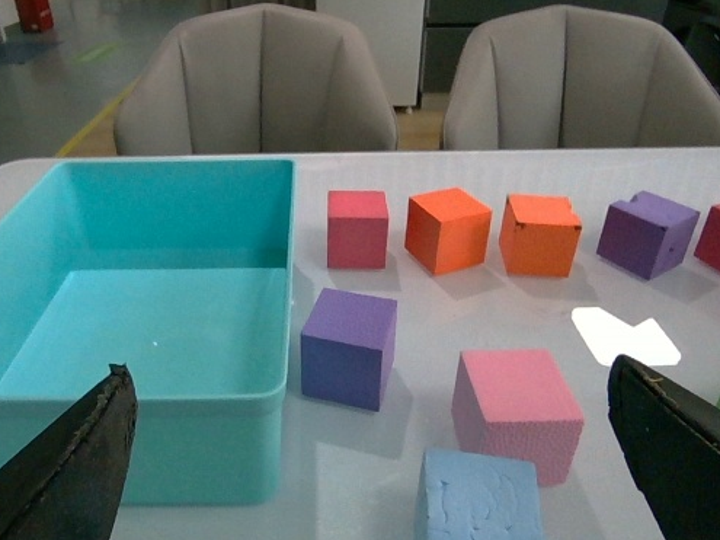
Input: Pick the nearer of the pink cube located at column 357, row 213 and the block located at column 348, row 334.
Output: The block.
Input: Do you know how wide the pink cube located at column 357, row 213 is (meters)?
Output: 0.058 meters.
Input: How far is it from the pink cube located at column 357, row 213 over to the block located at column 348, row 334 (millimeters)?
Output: 186 millimeters.
